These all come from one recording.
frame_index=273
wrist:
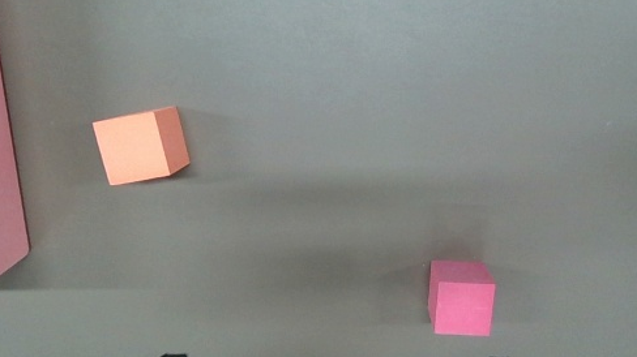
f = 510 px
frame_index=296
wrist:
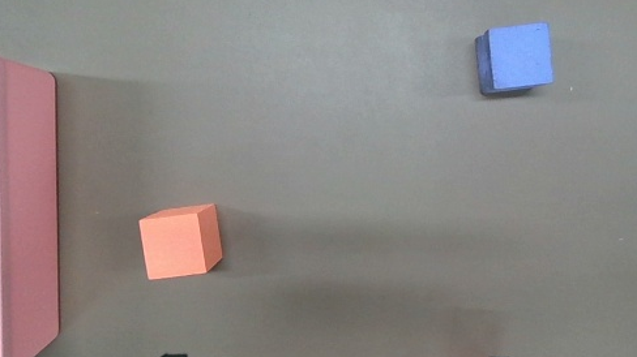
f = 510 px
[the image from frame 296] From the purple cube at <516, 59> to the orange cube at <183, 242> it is 37 cm.
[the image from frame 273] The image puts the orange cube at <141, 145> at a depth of 47 cm.
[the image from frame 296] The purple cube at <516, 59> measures 8 cm across.
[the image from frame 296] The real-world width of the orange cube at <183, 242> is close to 8 cm.
